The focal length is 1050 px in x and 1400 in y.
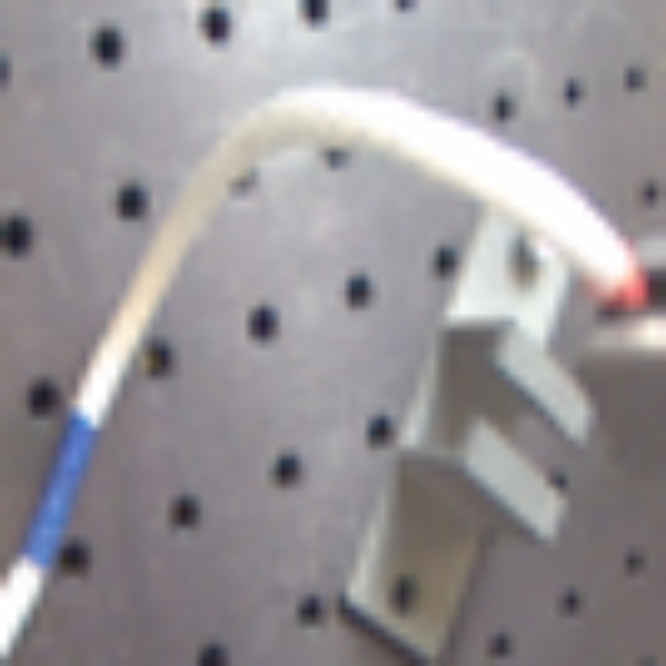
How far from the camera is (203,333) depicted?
0.670ft

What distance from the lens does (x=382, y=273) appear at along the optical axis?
0.738ft

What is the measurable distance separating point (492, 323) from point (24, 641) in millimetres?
105

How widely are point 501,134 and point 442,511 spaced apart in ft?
0.223

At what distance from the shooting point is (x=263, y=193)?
0.692ft

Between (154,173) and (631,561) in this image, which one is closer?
(154,173)

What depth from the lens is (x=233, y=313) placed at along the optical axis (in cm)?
20.8

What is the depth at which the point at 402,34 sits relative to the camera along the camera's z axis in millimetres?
228

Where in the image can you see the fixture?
[492, 422]

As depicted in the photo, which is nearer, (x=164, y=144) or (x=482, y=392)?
(x=164, y=144)

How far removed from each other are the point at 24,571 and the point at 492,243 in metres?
0.117

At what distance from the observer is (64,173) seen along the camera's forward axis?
19.0 centimetres

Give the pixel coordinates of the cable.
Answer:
(183, 213)

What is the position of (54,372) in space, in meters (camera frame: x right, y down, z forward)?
(-0.051, 0.005, 0.189)

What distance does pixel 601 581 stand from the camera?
0.258 m

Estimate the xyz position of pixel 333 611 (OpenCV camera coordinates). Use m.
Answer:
(0.000, 0.044, 0.218)

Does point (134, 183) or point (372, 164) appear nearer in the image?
point (134, 183)

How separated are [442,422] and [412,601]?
30 mm

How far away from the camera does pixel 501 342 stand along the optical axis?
21.0cm

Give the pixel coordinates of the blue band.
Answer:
(74, 482)
